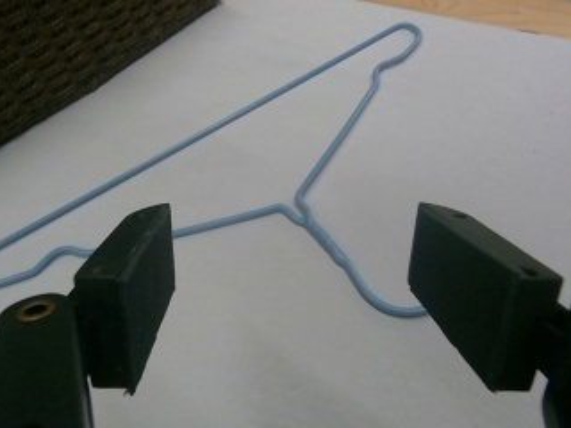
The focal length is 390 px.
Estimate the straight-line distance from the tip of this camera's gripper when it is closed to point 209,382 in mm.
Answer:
110

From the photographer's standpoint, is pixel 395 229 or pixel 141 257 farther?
pixel 395 229

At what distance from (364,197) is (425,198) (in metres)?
0.035

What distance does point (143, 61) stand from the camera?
0.375 meters

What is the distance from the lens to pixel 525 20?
0.365 meters

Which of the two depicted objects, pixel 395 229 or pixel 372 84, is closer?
pixel 395 229

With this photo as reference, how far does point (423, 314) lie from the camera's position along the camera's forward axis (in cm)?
19.3

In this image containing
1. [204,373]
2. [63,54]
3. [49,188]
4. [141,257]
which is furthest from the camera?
[63,54]

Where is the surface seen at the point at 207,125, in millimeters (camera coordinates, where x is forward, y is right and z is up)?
(302, -62, 70)

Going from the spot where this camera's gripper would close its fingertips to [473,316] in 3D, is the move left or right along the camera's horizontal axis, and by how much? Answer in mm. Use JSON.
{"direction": "right", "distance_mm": 37}

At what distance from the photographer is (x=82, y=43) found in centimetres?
33.0

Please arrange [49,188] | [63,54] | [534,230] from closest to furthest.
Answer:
[534,230], [49,188], [63,54]

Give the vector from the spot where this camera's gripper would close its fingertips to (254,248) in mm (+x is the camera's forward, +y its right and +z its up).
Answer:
(116, -19, -14)

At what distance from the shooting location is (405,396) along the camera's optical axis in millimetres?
173

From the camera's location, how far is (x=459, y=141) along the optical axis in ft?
0.854

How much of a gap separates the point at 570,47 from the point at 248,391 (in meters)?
0.332

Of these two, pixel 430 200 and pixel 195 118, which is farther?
pixel 195 118

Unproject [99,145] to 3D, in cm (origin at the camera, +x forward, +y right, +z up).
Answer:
(30.5, -15.2, 5.6)

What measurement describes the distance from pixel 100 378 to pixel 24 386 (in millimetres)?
22

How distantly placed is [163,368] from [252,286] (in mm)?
62

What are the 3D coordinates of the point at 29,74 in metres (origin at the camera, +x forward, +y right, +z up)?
(0.307, -0.215, 0.118)

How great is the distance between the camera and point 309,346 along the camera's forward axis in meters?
0.190

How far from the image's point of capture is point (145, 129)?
1.017ft

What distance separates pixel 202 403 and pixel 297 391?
4.5cm

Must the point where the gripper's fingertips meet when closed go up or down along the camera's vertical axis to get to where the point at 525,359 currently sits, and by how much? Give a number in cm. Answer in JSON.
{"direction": "down", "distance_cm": 2.0}

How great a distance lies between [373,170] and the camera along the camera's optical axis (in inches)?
10.00

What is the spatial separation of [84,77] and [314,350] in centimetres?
31.7
